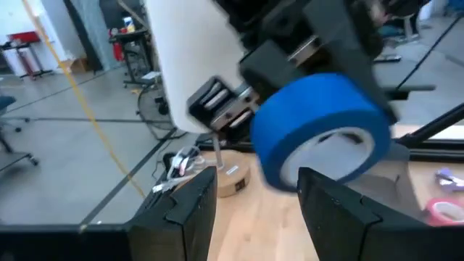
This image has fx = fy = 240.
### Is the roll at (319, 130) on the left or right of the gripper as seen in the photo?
Right.

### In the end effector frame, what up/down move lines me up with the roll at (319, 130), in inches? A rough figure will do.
Up 1 inch.

